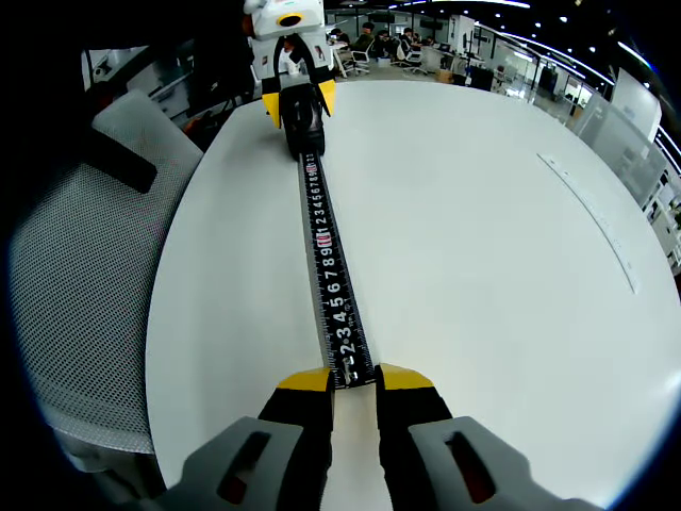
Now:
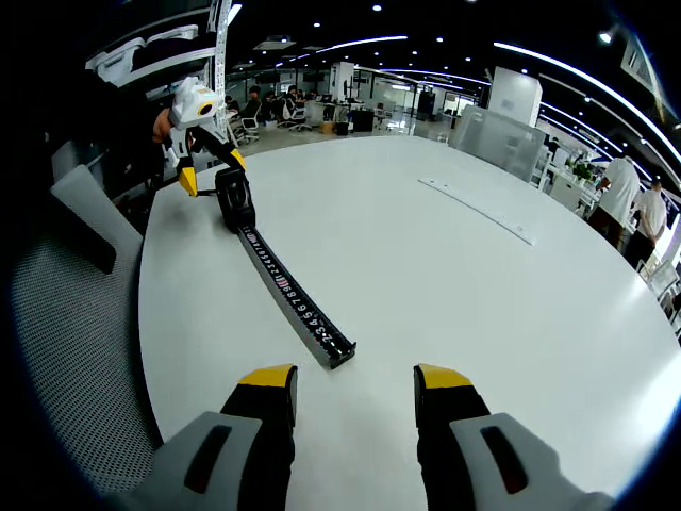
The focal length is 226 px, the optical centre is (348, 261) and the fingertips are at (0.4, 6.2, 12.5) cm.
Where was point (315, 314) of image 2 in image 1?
[343, 290]
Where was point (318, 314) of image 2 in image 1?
[347, 291]
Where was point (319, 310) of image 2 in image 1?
[350, 287]
